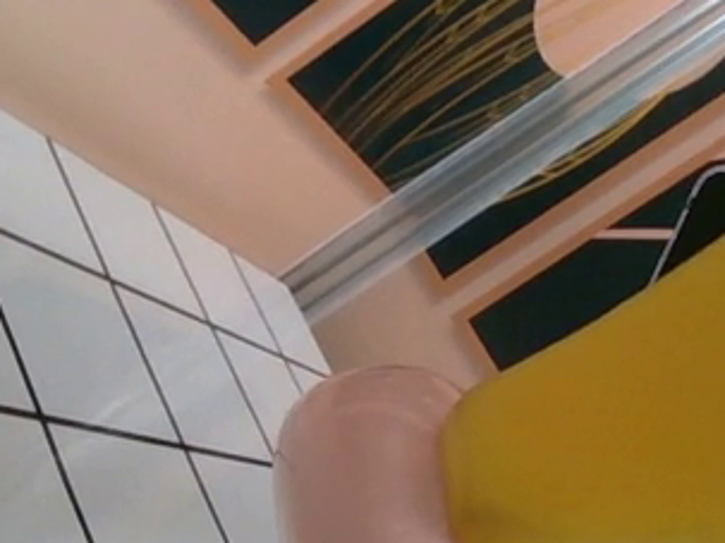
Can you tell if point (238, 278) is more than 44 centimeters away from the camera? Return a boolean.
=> true
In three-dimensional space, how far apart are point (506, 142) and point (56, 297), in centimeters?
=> 48.1 centimeters
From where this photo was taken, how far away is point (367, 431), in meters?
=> 0.079 meters
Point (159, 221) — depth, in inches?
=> 24.1 inches
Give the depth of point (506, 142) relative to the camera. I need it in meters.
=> 0.817 meters
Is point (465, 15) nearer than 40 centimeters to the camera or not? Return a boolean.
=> false
